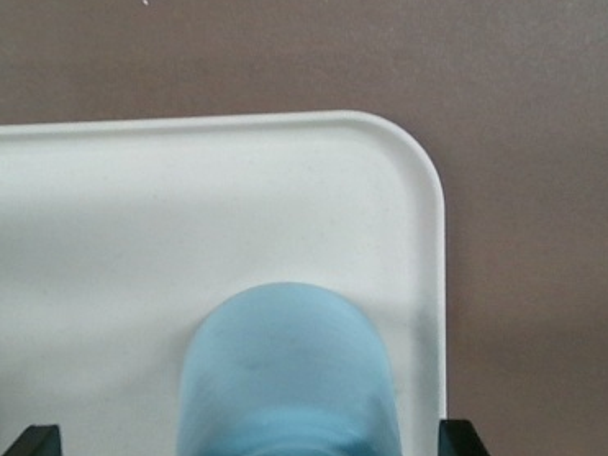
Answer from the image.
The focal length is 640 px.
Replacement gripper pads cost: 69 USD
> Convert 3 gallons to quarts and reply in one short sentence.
3 gallons is equal to 12 quarts.
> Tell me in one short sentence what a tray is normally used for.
A tray is normally used for carrying or holding items such as food and drinks.
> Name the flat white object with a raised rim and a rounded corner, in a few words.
A white tray
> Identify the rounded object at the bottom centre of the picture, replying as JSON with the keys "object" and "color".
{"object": "cup", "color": "light blue"}
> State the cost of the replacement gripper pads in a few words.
69 USD
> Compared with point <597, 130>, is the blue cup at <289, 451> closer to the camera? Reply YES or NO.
YES
